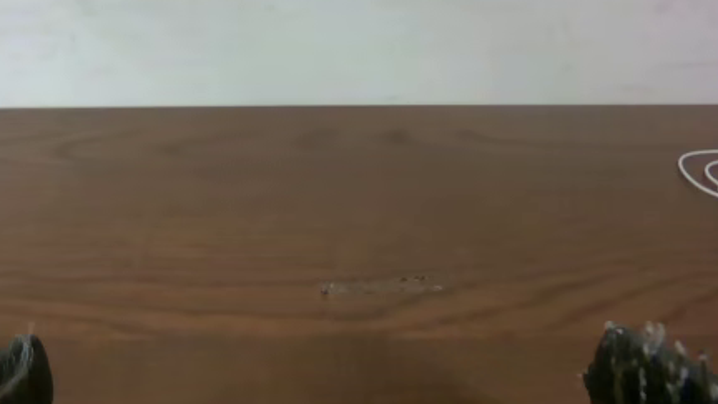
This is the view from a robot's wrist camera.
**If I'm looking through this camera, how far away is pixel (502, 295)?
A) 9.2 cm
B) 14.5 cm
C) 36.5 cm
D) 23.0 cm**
C

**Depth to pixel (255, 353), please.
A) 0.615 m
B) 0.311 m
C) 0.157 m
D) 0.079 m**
B

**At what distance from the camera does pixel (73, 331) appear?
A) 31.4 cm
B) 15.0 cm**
A

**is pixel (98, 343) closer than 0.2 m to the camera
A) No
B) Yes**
A

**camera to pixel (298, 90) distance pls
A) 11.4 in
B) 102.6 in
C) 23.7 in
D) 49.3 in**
C

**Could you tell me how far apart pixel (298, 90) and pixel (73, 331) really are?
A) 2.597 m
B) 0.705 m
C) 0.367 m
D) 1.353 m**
C

